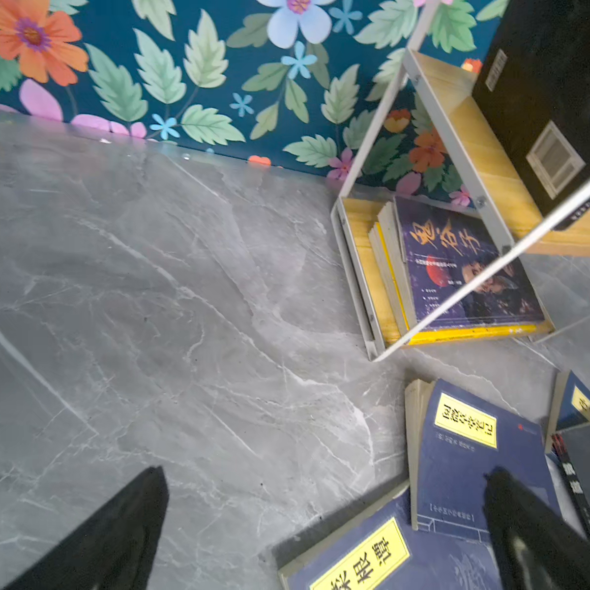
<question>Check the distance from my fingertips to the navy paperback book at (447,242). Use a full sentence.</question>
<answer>From the fingertips, the distance to the navy paperback book at (447,242) comes to 14.4 inches.</answer>
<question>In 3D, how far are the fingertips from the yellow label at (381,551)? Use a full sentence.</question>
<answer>The gap between the jaw tips and the yellow label at (381,551) is about 9.5 inches.</answer>
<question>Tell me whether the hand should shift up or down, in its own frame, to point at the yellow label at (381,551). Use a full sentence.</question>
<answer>In the gripper's own frame, the vertical direction toward the yellow label at (381,551) is down.</answer>
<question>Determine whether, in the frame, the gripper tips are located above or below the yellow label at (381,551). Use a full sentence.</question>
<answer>In the frame, the gripper tips are above the yellow label at (381,551).</answer>
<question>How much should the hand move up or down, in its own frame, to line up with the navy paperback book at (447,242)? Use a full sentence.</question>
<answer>The TCP, moving up or down in the gripper's own frame to center on the navy paperback book at (447,242), needs to go 1.4 inches down.</answer>
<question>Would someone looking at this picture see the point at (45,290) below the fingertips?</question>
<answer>No.</answer>
